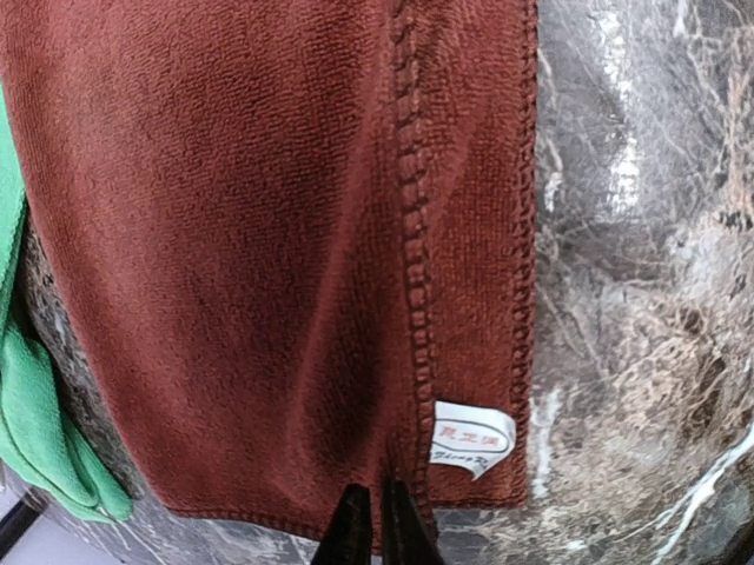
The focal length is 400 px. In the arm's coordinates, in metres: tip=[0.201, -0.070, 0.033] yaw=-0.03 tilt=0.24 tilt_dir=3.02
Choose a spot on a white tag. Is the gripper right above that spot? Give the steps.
White tag: pixel (473, 438)
Spot straight below the gripper: (385, 469)
Offset right in the image ≈ 0.022 m
Offset up in the image ≈ 0.010 m
Image right, in the arm's axes = (cos(yaw), sin(yaw)) = (cos(-0.03), sin(-0.03)) = (1.000, -0.030)
Image up, in the arm's axes = (-sin(yaw), cos(yaw)) = (0.030, 1.000)
Move = offset right × image right + offset up × image up = 0.022 × (1.000, -0.030) + 0.010 × (0.030, 1.000) = (0.022, 0.009) m
Goal = tip + move = (0.201, -0.070) + (0.022, 0.009) = (0.223, -0.061) m
Length of the move = √(0.022² + 0.009²) = 0.024 m
Lined up (within 0.02 m)? 0.024 ≥ 0.02, so no
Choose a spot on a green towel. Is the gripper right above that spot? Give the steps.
Green towel: pixel (43, 447)
Spot straight below the gripper: (385, 469)
Offset right in the image ≈ -0.165 m
Offset up in the image ≈ -0.039 m (as if seen from straight overhead; perspective puts the point's pixel above the landing spot)
Image right, in the arm's axes = (cos(yaw), sin(yaw)) = (cos(-0.03), sin(-0.03)) = (1.000, -0.030)
Image up, in the arm's axes = (-sin(yaw), cos(yaw)) = (0.030, 1.000)
Move = offset right × image right + offset up × image up = -0.165 × (1.000, -0.030) + (-0.039) × (0.030, 1.000) = (-0.166, -0.034) m
Goal = tip + move = (0.201, -0.070) + (-0.166, -0.034) = (0.035, -0.104) m
Length of the move = √((-0.166)² + (-0.034)²) = 0.169 m
Lined up (within 0.02 m)? 0.169 ≥ 0.02, so no
